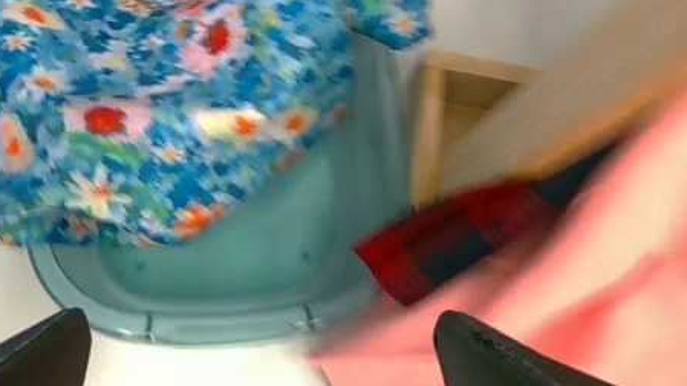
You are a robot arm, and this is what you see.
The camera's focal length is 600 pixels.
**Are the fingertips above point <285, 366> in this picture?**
Yes.

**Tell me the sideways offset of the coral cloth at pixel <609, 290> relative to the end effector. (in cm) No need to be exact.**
Approximately 18 cm right.

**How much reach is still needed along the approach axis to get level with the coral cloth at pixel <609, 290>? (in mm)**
The coral cloth at pixel <609, 290> is 110 mm ahead.

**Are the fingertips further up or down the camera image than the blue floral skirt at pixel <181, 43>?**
In the camera image, the fingertips appear further down.

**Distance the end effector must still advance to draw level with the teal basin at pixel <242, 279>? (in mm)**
184 mm ahead.

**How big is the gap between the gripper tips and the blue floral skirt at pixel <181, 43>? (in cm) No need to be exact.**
Distance is 30 cm.

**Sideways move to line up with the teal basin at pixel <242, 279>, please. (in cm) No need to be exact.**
Best guess: 2 cm left.

